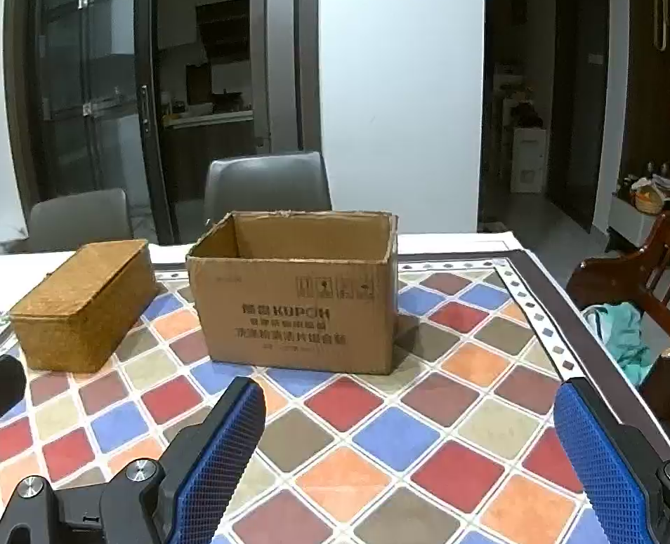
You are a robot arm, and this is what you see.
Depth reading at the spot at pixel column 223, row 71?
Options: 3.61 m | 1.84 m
3.61 m

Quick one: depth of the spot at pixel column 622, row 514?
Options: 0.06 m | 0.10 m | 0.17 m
0.06 m

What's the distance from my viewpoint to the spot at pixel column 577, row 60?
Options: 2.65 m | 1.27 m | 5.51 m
2.65 m

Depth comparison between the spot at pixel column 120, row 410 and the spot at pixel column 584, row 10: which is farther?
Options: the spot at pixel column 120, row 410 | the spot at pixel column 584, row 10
the spot at pixel column 584, row 10

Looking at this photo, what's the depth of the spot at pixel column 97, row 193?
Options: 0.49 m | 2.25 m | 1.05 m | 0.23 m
1.05 m

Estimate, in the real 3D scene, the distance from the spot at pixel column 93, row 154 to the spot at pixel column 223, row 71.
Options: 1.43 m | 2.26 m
2.26 m

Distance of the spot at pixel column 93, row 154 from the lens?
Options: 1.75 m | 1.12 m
1.75 m

